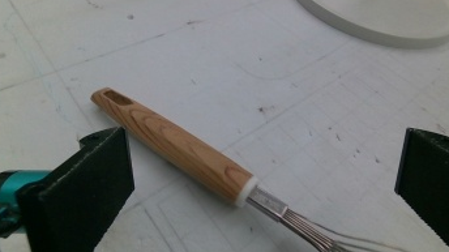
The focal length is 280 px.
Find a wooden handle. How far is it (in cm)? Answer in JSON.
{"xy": [223, 176], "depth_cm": 15.0}
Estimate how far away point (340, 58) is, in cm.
26.5
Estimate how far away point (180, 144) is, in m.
0.16
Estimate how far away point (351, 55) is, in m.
0.27
